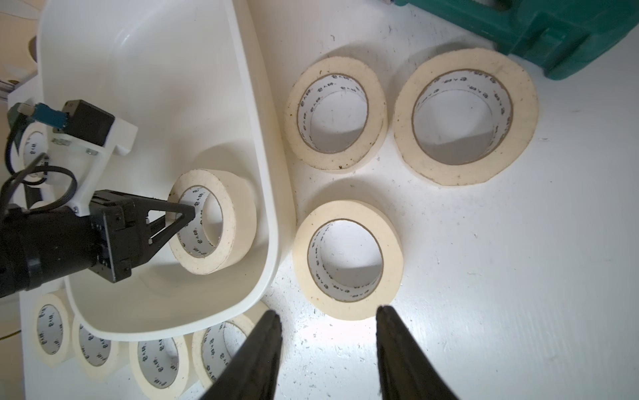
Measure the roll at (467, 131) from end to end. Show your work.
True size ≈ 11.3 cm
Edges: (458, 50), (473, 183)
Size in the image = √((473 − 458)² + (183 − 50)²) = 134 px
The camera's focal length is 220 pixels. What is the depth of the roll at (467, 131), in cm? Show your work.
Distance = focal length × true size / size in the image = 220 × 11.3 / 134 = 18.6 cm
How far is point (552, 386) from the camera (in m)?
0.208
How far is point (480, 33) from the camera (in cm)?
21.0
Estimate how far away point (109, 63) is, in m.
0.383
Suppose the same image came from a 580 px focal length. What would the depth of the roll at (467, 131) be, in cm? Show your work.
Distance = focal length × true size / size in the image = 580 × 11.3 / 134 = 48.9 cm
